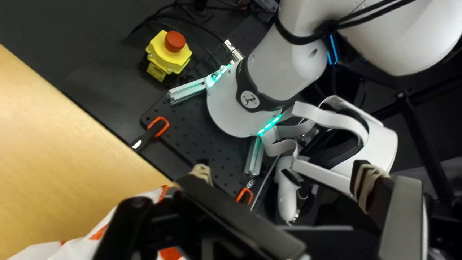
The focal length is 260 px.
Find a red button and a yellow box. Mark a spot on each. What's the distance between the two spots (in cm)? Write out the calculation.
Red button: pixel (175, 41), depth ≈ 50.0 cm
Yellow box: pixel (168, 57), depth ≈ 50.6 cm
Gap across the image ≈ 3.4 cm
Depth gap = 50.6 − 50.0 = 0.6 cm
Distance = √(gap across the image² + depth gap²) = √(3.4² + 0.6²) = 3.5 cm
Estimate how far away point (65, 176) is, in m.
0.360
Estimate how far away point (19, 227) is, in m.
0.319
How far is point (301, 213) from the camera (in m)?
0.592
